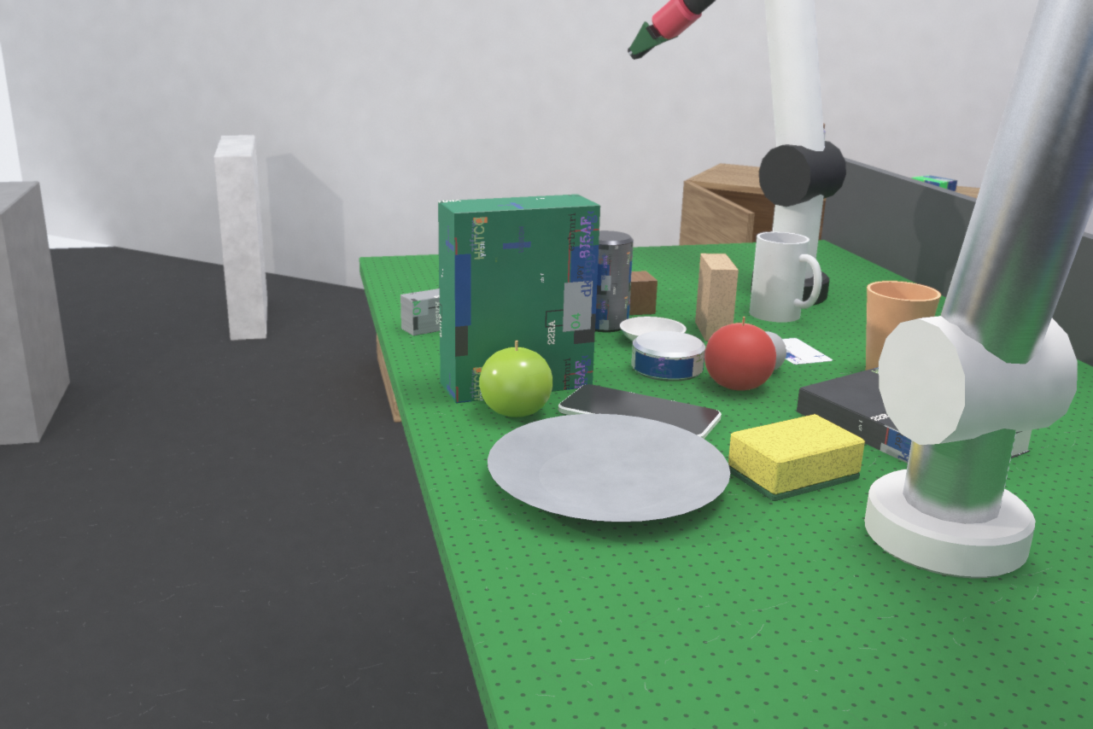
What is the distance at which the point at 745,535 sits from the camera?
0.828 meters

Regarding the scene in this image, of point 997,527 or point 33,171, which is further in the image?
point 33,171

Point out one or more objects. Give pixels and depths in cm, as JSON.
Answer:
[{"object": "sponge", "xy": [795, 457], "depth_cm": 88.0}, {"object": "box", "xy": [517, 286], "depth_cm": 105.4}]

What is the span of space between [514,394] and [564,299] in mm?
134

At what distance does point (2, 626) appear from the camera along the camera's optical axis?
2.173 m

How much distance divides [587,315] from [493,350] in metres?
0.111

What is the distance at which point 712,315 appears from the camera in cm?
127.5

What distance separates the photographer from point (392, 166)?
4.374 m

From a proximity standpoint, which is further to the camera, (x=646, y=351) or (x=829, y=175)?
(x=829, y=175)

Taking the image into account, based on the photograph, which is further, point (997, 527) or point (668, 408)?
point (668, 408)

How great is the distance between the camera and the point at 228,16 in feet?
14.781

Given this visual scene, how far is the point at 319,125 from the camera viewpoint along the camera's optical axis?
4.473m

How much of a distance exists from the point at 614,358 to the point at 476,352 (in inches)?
8.74

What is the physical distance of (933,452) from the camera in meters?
0.780

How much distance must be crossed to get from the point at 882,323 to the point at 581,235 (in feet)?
1.189

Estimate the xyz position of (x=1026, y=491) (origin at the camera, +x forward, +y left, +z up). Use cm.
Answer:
(91.6, -43.9, -11.6)

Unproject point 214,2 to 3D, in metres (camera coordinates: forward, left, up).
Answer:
(4.513, 1.492, 1.631)

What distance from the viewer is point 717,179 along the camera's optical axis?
8.536ft
